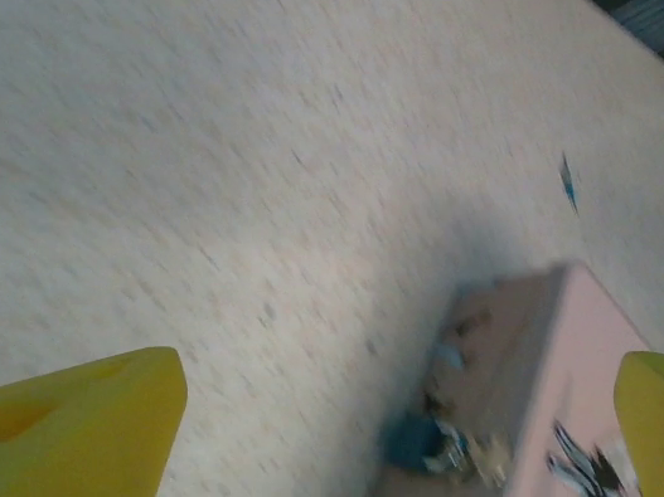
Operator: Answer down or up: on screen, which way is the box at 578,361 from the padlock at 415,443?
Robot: up
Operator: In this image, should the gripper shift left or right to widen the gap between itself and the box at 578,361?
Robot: left
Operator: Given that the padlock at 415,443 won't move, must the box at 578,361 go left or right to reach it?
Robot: left
